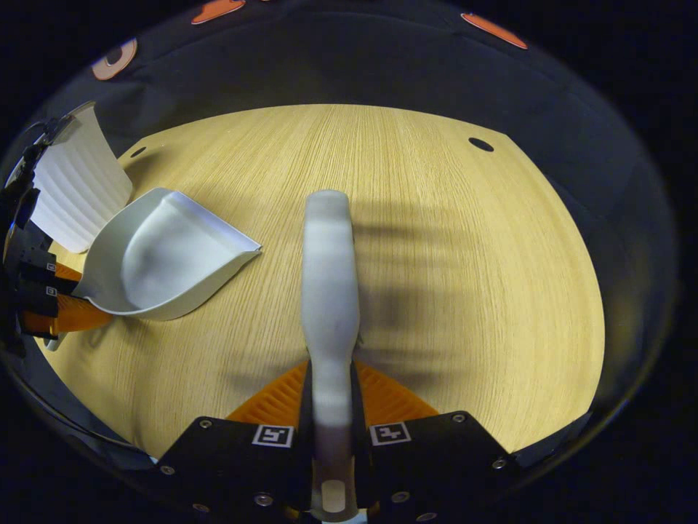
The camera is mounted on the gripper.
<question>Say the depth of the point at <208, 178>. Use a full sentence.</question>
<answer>Looking through the camera, the point at <208, 178> is about 0.237 m away.</answer>
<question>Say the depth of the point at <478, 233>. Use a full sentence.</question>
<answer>Looking through the camera, the point at <478, 233> is about 0.210 m away.</answer>
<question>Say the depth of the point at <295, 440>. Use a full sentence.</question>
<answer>Looking through the camera, the point at <295, 440> is about 0.058 m away.</answer>
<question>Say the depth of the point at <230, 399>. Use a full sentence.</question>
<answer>Looking through the camera, the point at <230, 399> is about 0.124 m away.</answer>
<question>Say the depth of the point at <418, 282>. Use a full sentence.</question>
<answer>Looking through the camera, the point at <418, 282> is about 0.179 m away.</answer>
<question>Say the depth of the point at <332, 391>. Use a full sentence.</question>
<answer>Looking through the camera, the point at <332, 391> is about 0.096 m away.</answer>
